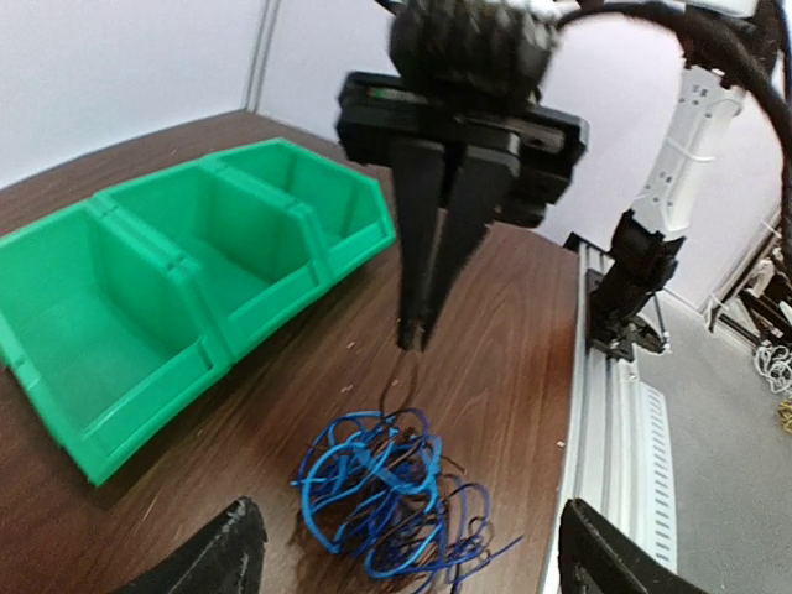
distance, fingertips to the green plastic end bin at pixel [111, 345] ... 0.28 m
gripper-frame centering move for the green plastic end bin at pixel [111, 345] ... 0.22 m to the left; 0.05 m down
